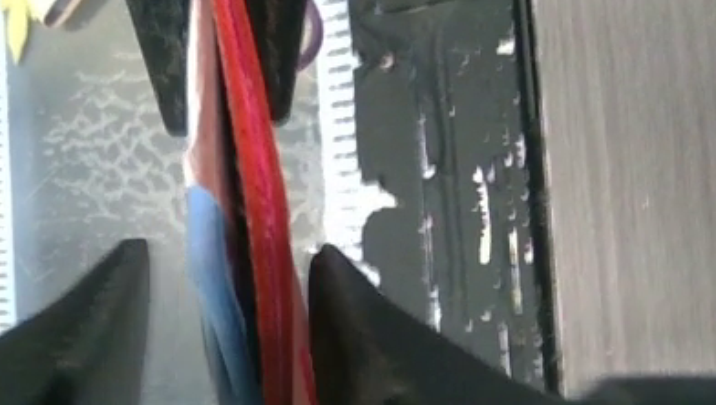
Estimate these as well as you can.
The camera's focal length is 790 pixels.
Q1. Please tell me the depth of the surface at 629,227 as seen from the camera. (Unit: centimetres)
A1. 41.6 centimetres

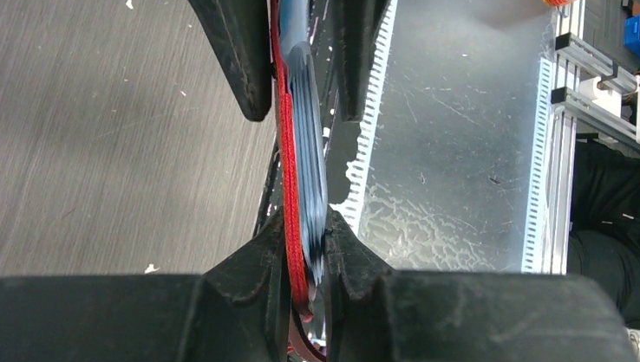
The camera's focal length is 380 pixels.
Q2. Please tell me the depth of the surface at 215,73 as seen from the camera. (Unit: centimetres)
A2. 42.4 centimetres

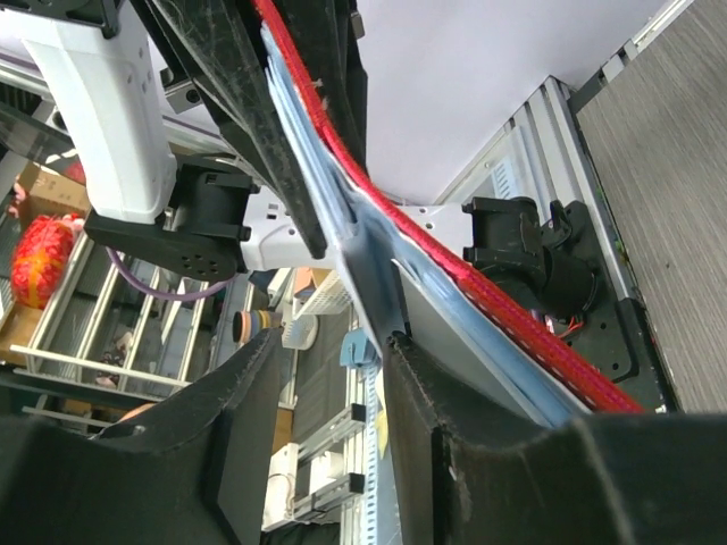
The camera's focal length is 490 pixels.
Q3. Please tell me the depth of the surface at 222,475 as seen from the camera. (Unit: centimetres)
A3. 7.2 centimetres

